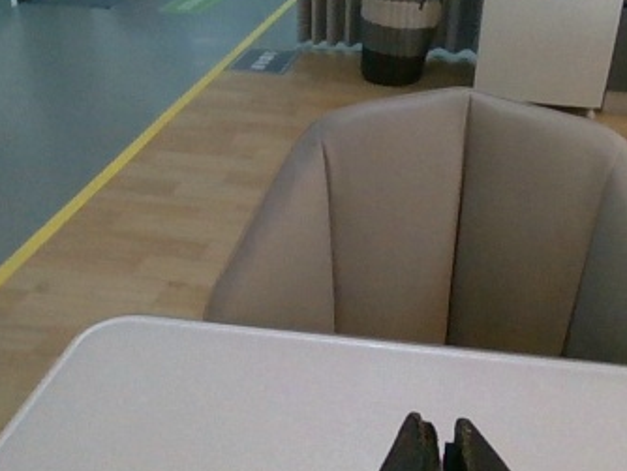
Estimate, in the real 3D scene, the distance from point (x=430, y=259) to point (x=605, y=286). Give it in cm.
17.2 centimetres.

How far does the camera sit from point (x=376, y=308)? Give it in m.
0.772 metres.

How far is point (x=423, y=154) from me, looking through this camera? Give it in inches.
28.5 inches.

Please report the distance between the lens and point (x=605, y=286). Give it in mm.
703 millimetres.

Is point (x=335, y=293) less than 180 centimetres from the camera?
Yes.

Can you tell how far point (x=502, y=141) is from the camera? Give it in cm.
71.2 centimetres.

